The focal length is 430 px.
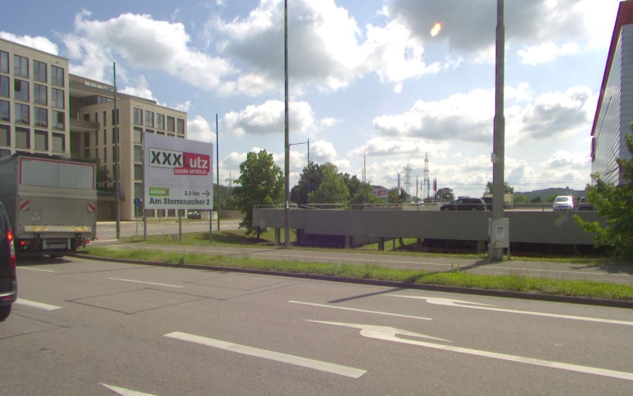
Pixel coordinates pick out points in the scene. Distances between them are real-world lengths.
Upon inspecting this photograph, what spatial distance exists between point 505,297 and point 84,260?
15233 millimetres

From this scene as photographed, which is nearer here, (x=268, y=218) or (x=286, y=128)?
(x=286, y=128)

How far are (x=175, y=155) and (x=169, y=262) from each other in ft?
43.4

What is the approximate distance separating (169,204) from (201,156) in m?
3.81

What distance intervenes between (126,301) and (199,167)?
20.4m

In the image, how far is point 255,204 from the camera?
130ft

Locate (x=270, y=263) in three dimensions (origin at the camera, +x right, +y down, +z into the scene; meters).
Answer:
(-1.38, 1.88, 12.79)

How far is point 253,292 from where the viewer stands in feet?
29.9

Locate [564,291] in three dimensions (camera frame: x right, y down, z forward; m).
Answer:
(4.85, 1.76, 8.13)

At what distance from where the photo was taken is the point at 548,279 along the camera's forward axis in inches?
362

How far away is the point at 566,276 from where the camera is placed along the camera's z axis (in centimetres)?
977

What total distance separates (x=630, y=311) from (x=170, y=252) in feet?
47.8

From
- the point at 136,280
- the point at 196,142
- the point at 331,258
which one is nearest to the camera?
the point at 136,280

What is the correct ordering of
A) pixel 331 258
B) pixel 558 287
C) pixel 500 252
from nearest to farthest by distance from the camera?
pixel 558 287 → pixel 500 252 → pixel 331 258

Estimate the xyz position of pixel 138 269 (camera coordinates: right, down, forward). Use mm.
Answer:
(-5571, 2147, 13411)

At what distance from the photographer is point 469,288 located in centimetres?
893

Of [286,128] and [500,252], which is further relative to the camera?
[286,128]

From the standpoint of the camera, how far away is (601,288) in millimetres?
8121

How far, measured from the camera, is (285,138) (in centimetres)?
1832

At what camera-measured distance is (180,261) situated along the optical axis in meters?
14.2

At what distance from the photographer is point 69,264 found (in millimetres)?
14925

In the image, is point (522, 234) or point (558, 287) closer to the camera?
point (558, 287)

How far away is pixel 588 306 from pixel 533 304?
3.14ft
